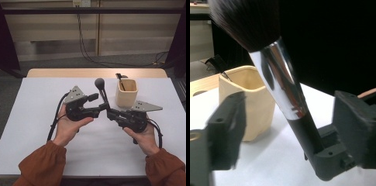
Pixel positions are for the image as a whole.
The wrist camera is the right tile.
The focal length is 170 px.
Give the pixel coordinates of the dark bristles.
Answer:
(244, 21)

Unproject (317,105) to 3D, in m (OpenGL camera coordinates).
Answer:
(0.090, -0.034, -0.450)

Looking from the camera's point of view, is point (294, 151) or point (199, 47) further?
point (199, 47)

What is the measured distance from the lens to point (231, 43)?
1255 mm

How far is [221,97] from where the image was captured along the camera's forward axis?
0.27 meters

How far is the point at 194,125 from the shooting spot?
307 millimetres

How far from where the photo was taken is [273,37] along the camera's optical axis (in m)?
0.08

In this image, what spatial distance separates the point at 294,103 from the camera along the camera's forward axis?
103 millimetres

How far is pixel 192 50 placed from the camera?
4.962 ft

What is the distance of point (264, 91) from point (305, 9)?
0.70 metres

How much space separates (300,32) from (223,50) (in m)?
0.71

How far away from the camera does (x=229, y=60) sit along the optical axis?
1349 millimetres

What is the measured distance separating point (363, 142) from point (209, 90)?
0.44m

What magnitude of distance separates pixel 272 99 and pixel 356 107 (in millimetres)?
211

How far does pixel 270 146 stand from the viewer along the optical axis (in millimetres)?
301

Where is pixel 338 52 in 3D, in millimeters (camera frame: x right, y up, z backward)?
(260, 192, -806)

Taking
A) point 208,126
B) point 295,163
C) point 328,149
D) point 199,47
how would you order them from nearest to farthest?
point 208,126
point 328,149
point 295,163
point 199,47

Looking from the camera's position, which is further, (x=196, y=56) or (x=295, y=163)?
(x=196, y=56)
